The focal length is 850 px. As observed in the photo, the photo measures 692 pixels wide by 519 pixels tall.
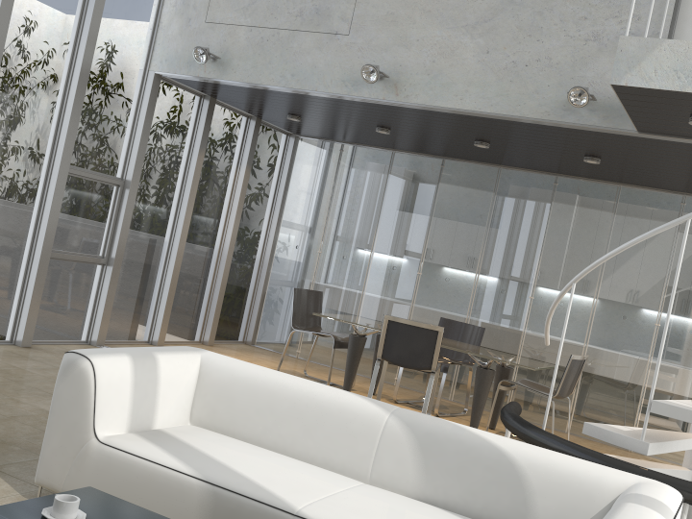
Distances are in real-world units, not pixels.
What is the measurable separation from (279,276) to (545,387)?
13.0 ft

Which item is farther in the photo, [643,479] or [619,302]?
[619,302]

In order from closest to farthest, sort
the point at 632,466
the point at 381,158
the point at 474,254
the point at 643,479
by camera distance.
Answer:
the point at 643,479, the point at 632,466, the point at 474,254, the point at 381,158

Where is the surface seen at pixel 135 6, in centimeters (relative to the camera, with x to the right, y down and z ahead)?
(-195, -236, 800)

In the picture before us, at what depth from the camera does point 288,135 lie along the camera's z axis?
1072 centimetres

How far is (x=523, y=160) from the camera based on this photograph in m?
8.77

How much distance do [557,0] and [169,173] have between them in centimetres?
433

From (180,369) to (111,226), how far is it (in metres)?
4.32

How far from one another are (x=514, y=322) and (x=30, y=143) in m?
5.19

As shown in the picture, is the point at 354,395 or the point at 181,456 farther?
the point at 354,395

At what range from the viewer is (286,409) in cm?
409

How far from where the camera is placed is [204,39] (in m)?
8.01

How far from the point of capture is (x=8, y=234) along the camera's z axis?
7.23 metres

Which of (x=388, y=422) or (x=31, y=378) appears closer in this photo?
(x=388, y=422)

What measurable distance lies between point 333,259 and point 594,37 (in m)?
4.71

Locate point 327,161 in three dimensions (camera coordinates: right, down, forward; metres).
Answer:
(-0.23, -1.20, 10.45)

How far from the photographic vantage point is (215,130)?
30.9 feet

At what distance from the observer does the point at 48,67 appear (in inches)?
286

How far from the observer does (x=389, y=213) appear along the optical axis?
1006 cm

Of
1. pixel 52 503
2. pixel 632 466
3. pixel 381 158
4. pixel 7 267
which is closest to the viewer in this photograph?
pixel 52 503

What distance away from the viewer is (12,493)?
12.8 feet

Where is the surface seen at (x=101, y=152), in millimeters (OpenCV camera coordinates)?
(-2265, -994, 7977)

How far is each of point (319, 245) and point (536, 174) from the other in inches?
109
